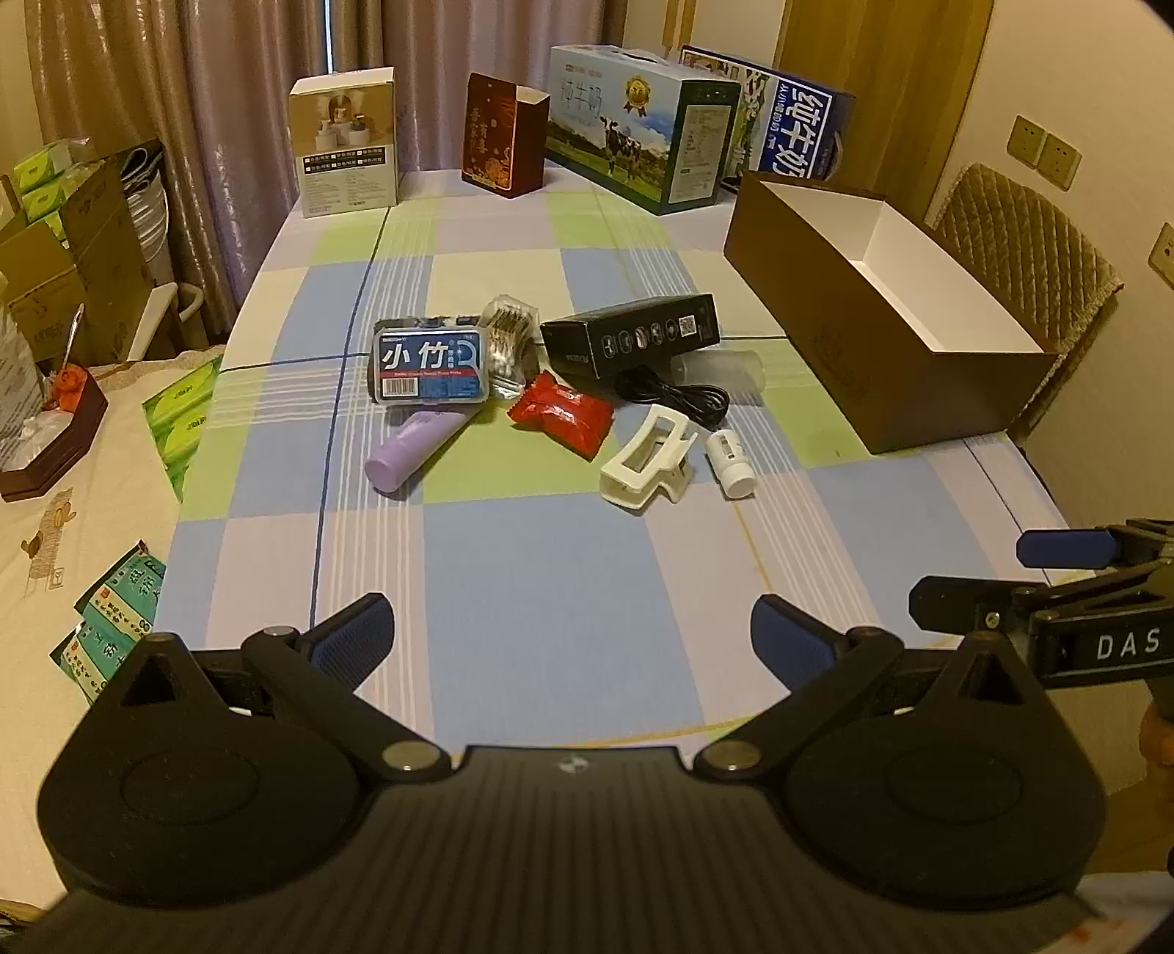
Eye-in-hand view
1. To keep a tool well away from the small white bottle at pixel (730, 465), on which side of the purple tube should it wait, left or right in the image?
left
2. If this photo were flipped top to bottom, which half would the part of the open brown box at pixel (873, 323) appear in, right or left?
right
